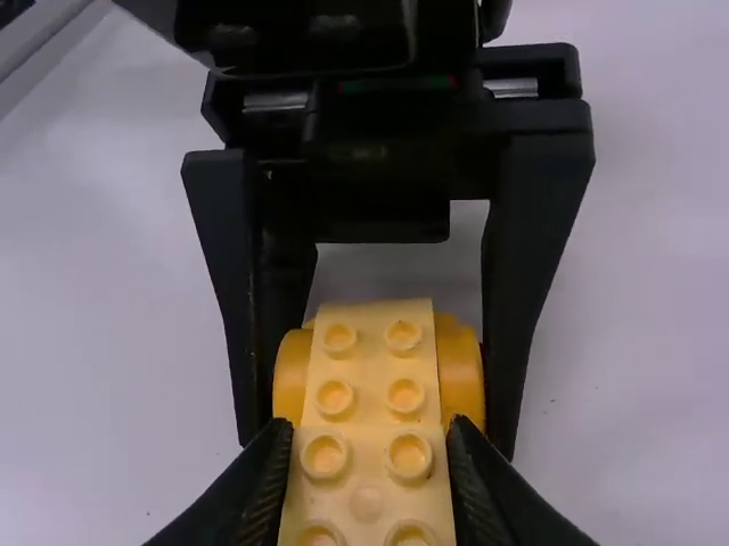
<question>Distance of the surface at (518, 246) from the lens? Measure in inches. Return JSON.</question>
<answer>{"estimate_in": 4.0}</answer>
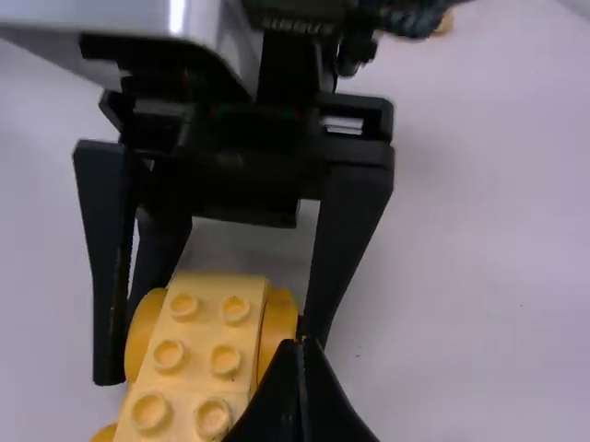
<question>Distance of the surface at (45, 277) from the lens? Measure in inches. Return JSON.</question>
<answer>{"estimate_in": 6.6}</answer>
